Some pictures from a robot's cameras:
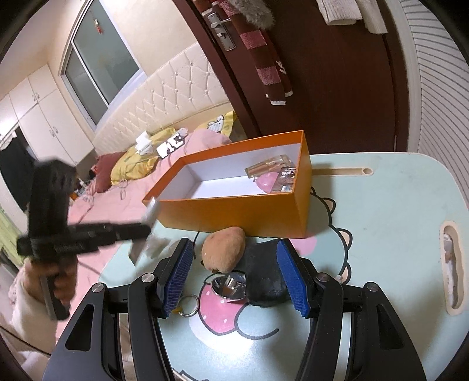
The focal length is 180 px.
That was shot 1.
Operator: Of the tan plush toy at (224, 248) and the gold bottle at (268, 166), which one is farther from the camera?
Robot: gold bottle
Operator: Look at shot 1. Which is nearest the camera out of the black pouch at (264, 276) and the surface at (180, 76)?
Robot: black pouch at (264, 276)
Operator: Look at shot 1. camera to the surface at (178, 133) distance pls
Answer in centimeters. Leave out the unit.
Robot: 86.4
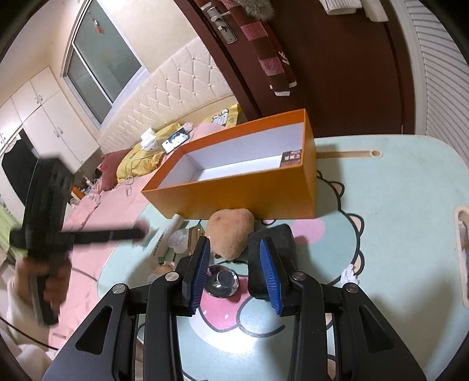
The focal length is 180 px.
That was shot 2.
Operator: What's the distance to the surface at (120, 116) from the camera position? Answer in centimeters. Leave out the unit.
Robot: 108.3
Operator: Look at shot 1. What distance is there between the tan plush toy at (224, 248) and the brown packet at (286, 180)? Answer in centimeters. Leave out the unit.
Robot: 11.6
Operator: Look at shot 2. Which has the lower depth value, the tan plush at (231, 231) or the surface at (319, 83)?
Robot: tan plush at (231, 231)
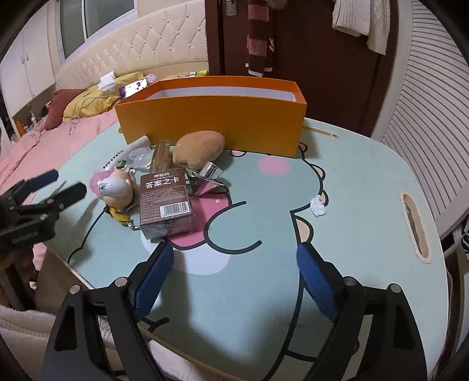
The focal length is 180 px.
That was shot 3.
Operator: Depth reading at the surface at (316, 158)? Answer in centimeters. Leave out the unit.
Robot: 19.9
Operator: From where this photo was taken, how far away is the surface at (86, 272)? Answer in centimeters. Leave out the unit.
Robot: 10.3
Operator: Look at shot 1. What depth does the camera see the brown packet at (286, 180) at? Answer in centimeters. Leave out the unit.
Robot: 22.6
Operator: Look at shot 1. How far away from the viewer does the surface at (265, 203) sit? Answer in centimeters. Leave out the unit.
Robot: 16.2
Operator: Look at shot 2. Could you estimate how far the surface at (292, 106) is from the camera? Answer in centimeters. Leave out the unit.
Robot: 65.8
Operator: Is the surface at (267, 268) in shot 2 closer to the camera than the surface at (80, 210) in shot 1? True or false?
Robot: true
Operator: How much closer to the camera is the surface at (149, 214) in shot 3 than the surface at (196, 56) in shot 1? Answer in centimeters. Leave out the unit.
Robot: 48.4
